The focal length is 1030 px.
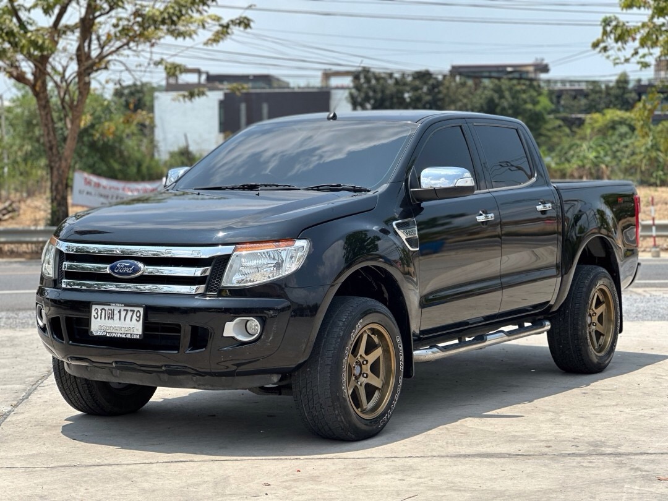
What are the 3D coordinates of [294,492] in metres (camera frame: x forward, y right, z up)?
(4.43, -0.17, -1.03)

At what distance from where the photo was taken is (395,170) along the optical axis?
5.96 meters

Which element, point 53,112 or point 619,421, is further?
point 53,112

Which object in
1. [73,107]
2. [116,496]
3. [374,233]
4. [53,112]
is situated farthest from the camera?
[53,112]

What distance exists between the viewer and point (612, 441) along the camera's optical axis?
5348 millimetres

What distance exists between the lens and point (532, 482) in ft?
14.9

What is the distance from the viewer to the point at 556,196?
23.8ft

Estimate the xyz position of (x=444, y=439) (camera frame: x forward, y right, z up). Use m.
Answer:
(5.39, 0.58, -0.99)

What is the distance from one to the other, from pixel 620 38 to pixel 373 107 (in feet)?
161

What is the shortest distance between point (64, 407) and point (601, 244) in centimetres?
409

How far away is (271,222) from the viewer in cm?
507

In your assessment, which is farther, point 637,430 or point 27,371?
point 27,371

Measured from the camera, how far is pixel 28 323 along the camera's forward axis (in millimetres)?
10281

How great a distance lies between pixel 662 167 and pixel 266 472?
3095 centimetres

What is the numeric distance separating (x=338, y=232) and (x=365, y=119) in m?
1.54

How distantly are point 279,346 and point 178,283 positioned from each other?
22.6 inches

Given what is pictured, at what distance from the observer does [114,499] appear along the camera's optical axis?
4.36m

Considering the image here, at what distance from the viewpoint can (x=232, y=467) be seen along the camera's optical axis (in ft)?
16.0

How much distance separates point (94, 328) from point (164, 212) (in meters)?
0.71

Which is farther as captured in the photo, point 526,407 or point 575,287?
point 575,287

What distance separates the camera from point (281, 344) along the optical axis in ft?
16.3

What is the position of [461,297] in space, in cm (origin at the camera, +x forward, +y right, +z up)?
(623, 77, -29)

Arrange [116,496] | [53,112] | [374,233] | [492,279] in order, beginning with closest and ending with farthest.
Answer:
[116,496], [374,233], [492,279], [53,112]
